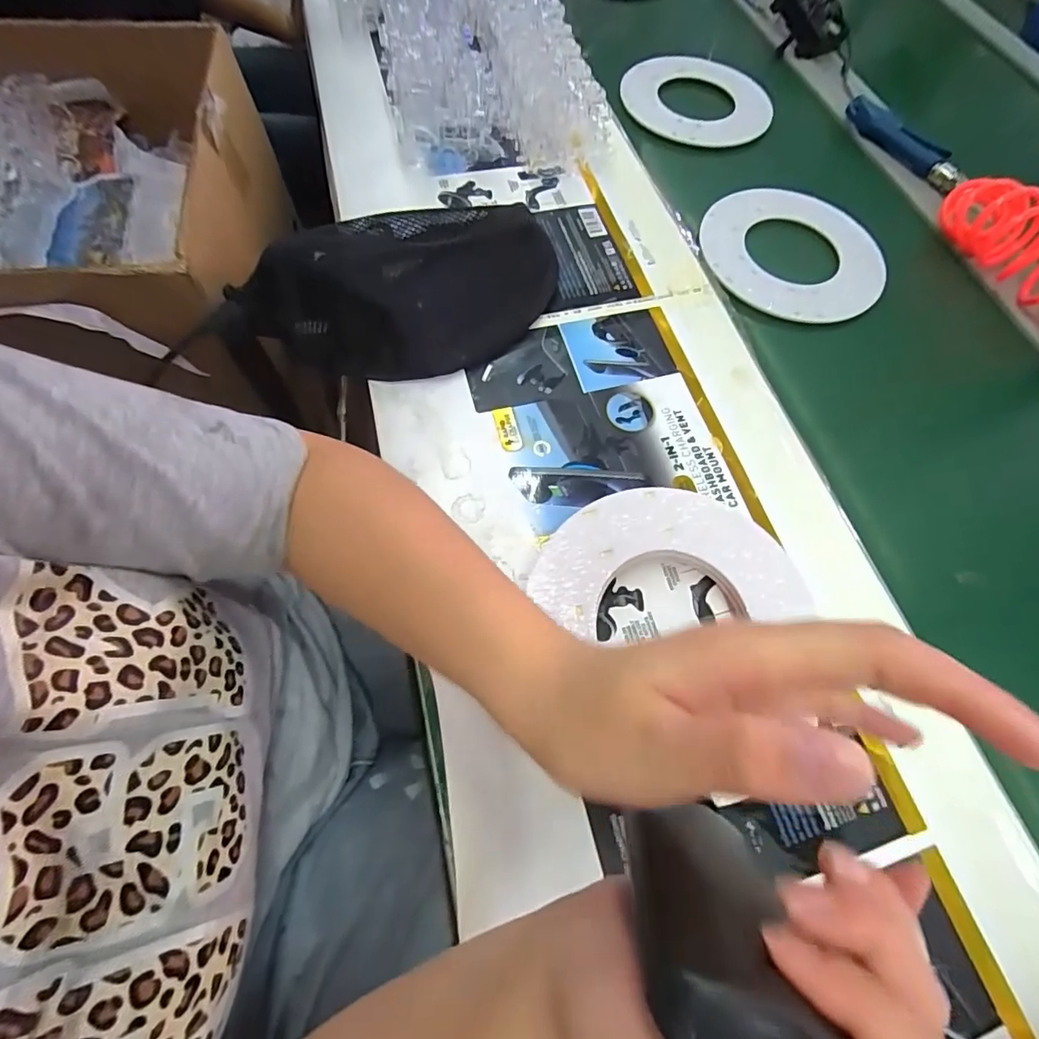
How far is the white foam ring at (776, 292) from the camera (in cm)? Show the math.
Edges: (702, 218), (881, 295)
Real span across the view ≈ 20.2 cm
Span in pixels = sqrt((881 - 702)^2 + (295 - 218)^2) = 195 px
Focal length ≈ 550 px
Distance = focal length * real span / span in pixels = 550 * 20.2 / 195 = 57.0 cm
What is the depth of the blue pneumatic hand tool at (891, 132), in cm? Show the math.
Edges: (847, 104), (936, 167)
Real span across the view ≈ 13.5 cm
Span in pixels = sqrt((936 - 847)^2 + (167 - 104)^2) = 109 px
Distance = focal length * real span / span in pixels = 550 * 13.5 / 109 = 68.1 cm
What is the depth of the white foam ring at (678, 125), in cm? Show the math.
Edges: (619, 88), (772, 119)
Real span across the view ≈ 20.2 cm
Span in pixels = sqrt((772 - 619)^2 + (119 - 88)^2) = 156 px
Distance = focal length * real span / span in pixels = 550 * 20.2 / 156 = 71.2 cm
